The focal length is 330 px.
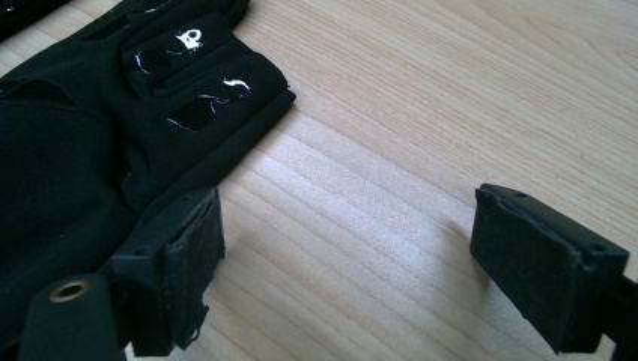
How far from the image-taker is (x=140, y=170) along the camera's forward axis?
108 mm

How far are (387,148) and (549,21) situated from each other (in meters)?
0.11

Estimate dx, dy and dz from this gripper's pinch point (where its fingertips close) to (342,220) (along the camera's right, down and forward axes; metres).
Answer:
(-0.001, 0.007, -0.003)

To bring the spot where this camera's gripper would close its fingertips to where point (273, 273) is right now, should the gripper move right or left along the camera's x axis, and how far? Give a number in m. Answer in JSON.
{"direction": "left", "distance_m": 0.023}

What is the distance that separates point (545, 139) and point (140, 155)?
14.8 cm

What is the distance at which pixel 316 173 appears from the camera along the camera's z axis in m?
0.12

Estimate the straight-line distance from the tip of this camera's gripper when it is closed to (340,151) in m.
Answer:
0.02

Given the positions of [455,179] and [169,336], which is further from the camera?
[455,179]

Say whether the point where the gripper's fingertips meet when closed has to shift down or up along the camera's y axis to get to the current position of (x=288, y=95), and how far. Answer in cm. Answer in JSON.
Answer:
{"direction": "up", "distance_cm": 4.0}

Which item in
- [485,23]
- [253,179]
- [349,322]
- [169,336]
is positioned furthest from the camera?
[485,23]

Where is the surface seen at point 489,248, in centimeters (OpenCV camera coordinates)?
(4.3, 1.7, 8.2)

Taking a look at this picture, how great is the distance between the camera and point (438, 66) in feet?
0.46

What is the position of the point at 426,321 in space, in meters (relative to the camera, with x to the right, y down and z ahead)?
(0.032, 0.042, 0.096)

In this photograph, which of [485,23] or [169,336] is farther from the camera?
[485,23]

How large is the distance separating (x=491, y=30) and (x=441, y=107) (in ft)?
0.17

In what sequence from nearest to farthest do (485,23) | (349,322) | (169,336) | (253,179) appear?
(169,336) → (349,322) → (253,179) → (485,23)

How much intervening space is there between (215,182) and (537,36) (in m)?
0.15

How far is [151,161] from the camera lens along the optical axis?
107mm

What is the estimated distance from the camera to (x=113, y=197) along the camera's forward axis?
0.10m

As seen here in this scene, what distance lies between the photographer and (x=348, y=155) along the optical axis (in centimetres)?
12.1

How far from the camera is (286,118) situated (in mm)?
128

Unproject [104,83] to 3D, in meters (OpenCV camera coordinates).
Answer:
(-0.074, -0.034, 0.113)

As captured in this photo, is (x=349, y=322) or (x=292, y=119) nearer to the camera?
(x=349, y=322)

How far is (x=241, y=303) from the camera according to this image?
9.7 centimetres

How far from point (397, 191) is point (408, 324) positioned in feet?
0.14

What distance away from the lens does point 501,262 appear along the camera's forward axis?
0.253 ft

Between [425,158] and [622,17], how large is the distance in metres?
0.12
